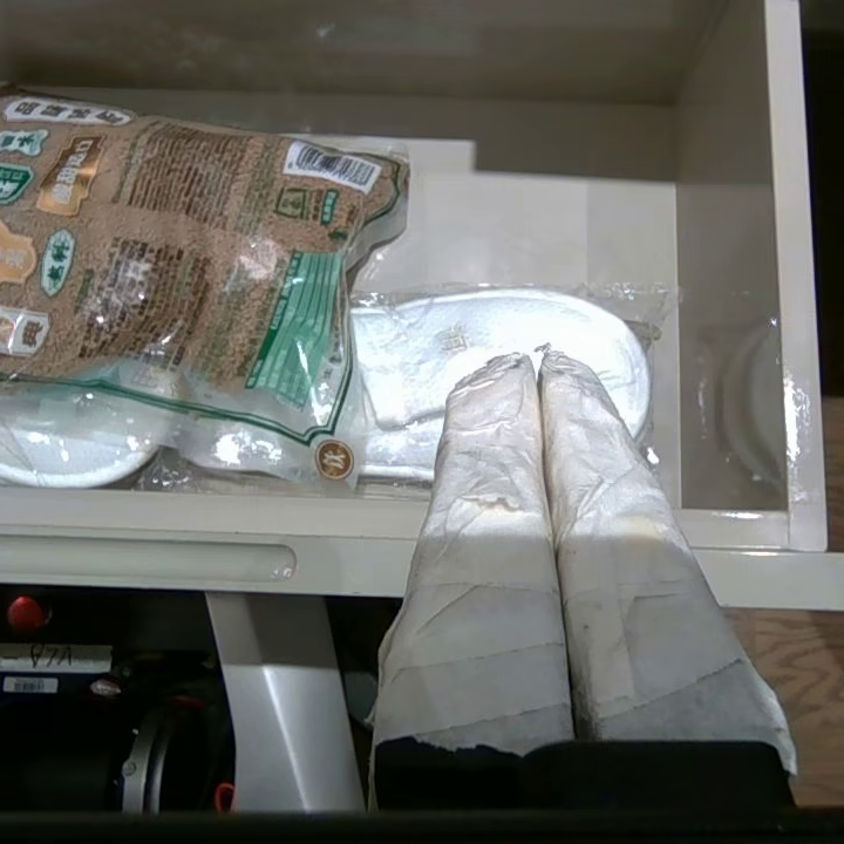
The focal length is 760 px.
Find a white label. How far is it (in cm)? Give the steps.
Position in the image: (339, 168)
Edge pixels: (286, 156), (377, 176)
Apparent size = √((377 - 286)² + (176 - 156)²) = 93 px
Physical size ≈ 5.3 cm
Depth = focal length · physical size / apparent size = 760 · 5.3 / 93 = 43.3 cm
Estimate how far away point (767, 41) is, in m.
0.325
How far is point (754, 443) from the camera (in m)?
0.339
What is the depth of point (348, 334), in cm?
41.0
